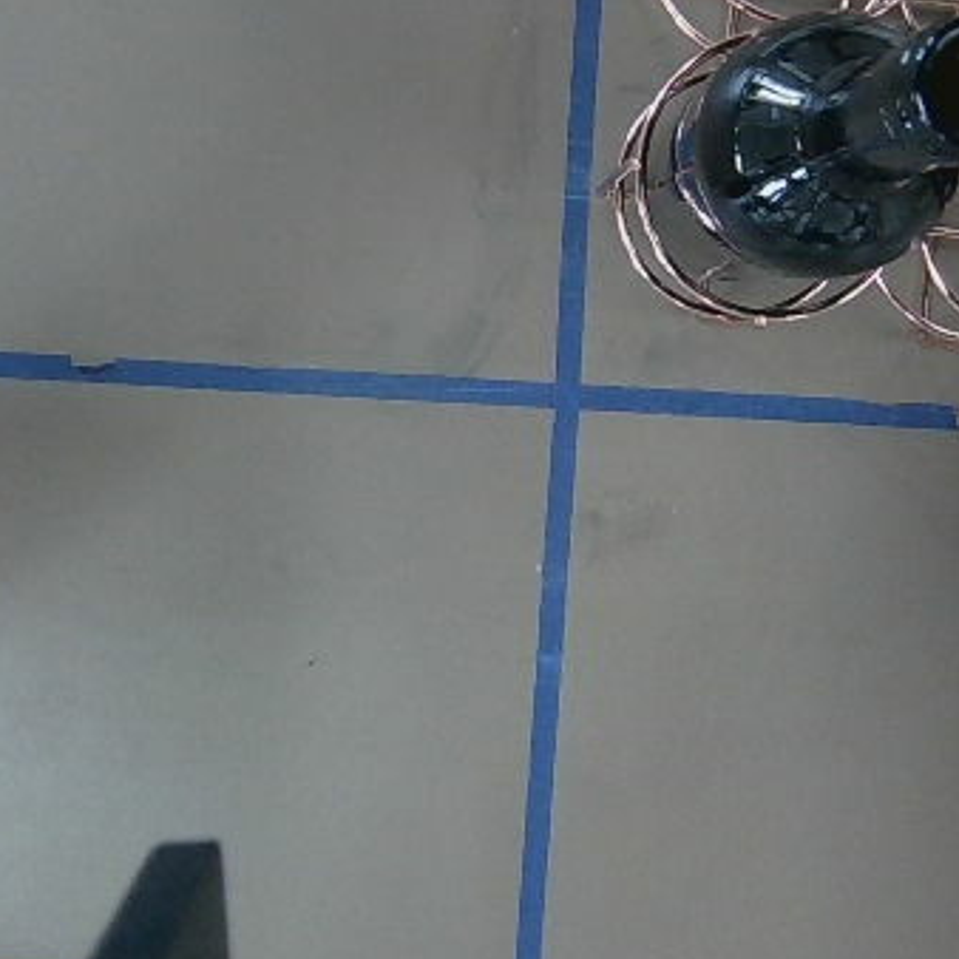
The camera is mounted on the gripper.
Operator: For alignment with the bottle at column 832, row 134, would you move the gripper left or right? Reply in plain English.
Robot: Measured against the claw, the bottle at column 832, row 134 lies right.
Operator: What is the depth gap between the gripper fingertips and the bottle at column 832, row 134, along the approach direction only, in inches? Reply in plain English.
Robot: The gripper's remaining advance to be level with the bottle at column 832, row 134 is 6.5 inches.
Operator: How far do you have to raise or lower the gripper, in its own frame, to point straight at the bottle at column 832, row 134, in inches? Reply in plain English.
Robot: The up/down move of the end effector in its own frame that lines it up with the bottle at column 832, row 134 is 3.8 inches up.
